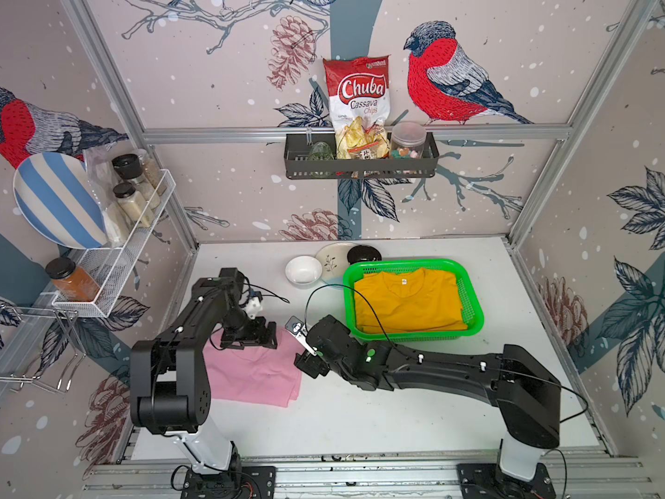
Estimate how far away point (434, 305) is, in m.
1.01
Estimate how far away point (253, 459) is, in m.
0.80
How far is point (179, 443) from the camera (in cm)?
53.2
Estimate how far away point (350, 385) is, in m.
0.89
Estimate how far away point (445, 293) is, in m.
1.03
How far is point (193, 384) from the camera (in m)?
0.47
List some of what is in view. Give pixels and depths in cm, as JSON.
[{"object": "green plastic basket", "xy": [473, 315], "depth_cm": 94.7}]
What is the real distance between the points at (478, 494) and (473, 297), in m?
0.48
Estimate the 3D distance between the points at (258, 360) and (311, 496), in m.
0.35
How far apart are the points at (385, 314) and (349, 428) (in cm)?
32.4
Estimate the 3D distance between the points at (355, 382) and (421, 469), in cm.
35.6
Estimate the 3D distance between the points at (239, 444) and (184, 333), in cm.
44.3
